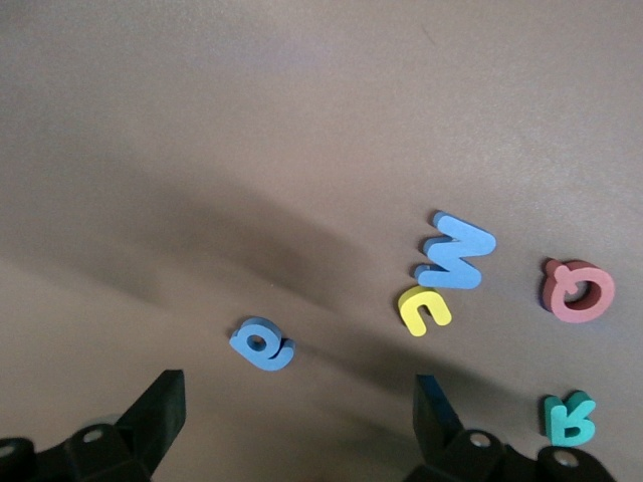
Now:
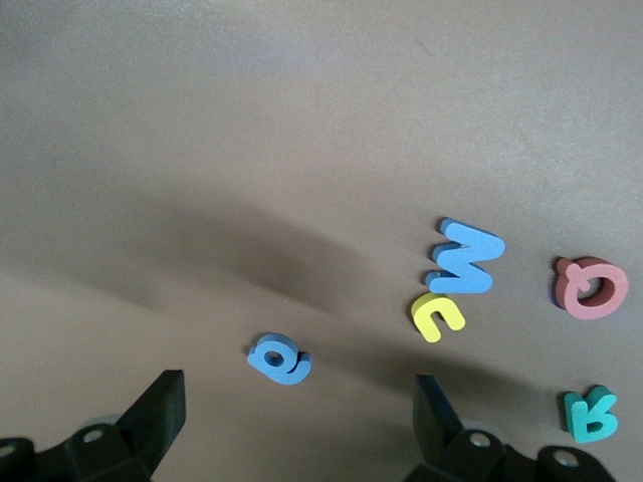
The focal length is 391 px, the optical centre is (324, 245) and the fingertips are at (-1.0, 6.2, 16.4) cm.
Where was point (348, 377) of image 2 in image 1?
[331, 366]
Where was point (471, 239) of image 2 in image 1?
[463, 233]
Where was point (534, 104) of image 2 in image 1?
[534, 102]
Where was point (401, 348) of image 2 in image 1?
[386, 341]
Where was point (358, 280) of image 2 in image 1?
[347, 269]
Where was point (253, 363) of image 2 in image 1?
[235, 346]
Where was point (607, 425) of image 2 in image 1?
[584, 431]
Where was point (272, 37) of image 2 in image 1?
[280, 25]
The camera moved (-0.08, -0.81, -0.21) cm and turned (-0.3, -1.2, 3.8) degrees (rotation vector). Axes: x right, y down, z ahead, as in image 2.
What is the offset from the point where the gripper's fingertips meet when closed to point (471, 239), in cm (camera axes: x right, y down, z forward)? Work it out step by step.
Same point in image 1: (463, 233)
Lens distortion: small
Without the rotation = (463, 233) rotated by (0.3, 1.2, -3.8) degrees = (471, 221)
Disparity in y = 221 − 239 = -18 px
Pixels from centre = 221 − 245 = -24 px
Depth = (focal length × move down − pixels from centre × move ahead) ÷ disparity = (391 × (-0.81) − (-24) × (-0.21)) ÷ (-18) = (-316.71 − 5.04) ÷ (-18) = -321.75 ÷ (-18) = 17.9 cm
Right of the camera = (x − centre x) × depth ÷ focal length = (471 − 324) × 17.9 ÷ 391 = 6.7 cm
Down from the camera = (y − centre y) × depth ÷ focal length = (239 − 245) × 17.9 ÷ 391 = -0.3 cm
Offset = (right, down, depth) − fingertips = (6.7, -0.3, 17.9) − (-1.0, 6.2, 16.4) = (7.7, -6.5, 1.5) cm
Between the fingers? no
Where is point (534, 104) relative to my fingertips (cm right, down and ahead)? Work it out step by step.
Same point in image 1: (534, 102)
Lens distortion: small
Without the rotation = (534, 102) rotated by (0.3, 1.2, -3.8) degrees = (535, 84)
Disparity in y = 84 − 104 = -20 px
Pixels from centre = 84 − 245 = -161 px
Depth = (focal length × move down − pixels from centre × move ahead) ÷ disparity = (391 × (-0.81) − (-161) × (-0.21)) ÷ (-20) = (-316.71 − 33.81) ÷ (-20) = -350.52 ÷ (-20) = 17.5 cm
Right of the camera ≈ 9.5 cm
Down from the camera ≈ -6.4 cm
Offset = (right, down, depth) − fingertips = (9.5, -6.4, 17.5) − (-1.0, 6.2, 16.4) = (10.5, -12.6, 1.1) cm
Between the fingers? no
